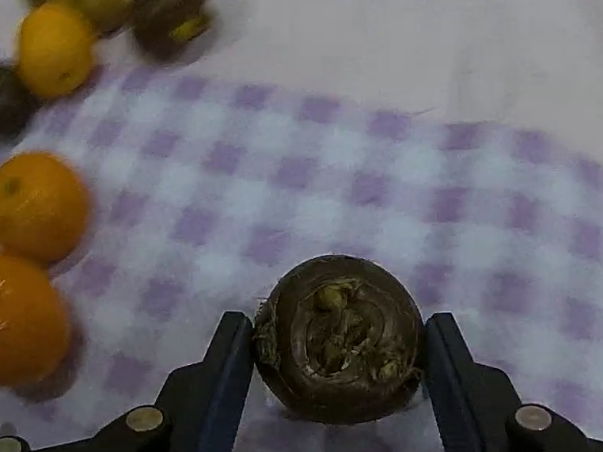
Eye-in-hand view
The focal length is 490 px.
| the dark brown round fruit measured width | 0.037 metres |
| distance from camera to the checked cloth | 0.143 metres |
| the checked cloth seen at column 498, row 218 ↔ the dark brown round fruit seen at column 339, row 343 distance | 0.069 metres |
